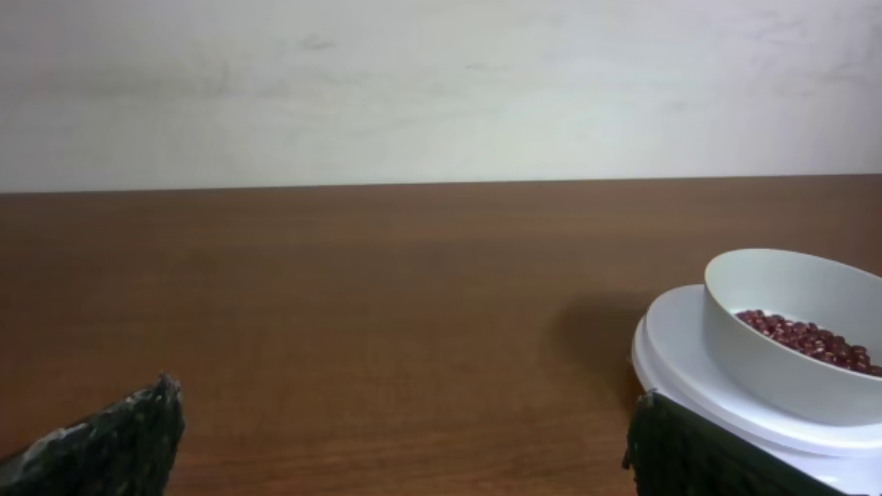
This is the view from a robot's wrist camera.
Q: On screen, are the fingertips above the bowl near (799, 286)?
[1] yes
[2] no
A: 2
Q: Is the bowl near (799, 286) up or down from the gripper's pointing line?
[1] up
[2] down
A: 2
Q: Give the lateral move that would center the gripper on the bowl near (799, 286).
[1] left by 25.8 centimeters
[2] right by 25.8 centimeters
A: 2
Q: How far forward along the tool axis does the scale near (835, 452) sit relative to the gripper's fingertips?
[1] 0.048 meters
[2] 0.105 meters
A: 2
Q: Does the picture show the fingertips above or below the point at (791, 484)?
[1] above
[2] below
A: 1
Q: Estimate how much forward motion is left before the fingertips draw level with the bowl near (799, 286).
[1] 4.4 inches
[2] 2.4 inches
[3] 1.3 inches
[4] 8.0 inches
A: 4
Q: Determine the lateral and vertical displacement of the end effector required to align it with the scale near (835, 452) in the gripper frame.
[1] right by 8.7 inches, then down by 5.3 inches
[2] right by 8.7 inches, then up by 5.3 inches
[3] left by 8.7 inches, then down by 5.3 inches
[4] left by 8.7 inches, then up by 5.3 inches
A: 1
